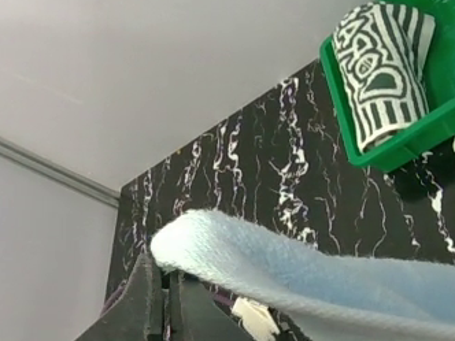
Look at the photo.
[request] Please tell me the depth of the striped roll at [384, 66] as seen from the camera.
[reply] approximately 64.9 centimeters
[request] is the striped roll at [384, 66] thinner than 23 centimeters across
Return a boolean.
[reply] true
